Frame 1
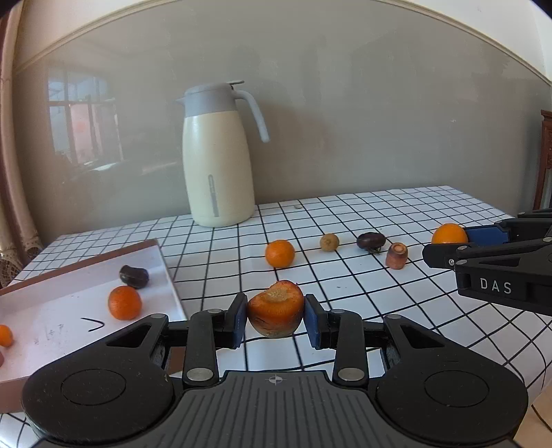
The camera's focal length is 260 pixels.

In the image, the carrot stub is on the right.
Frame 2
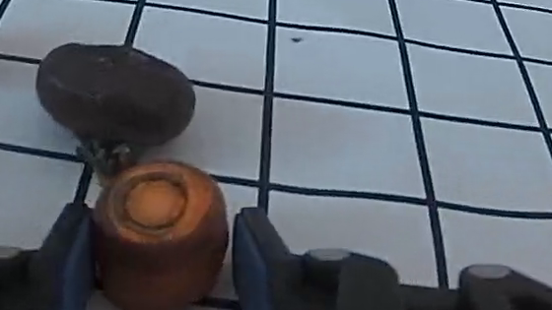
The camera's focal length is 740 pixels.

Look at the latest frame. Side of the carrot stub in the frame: left.
